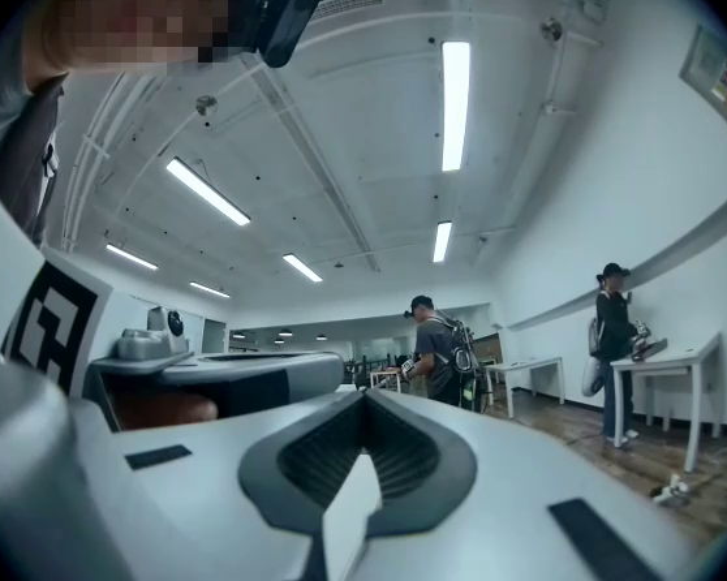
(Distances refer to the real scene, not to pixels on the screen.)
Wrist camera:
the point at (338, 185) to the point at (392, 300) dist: 303 cm
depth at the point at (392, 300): 482 cm
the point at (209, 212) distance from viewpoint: 296 cm
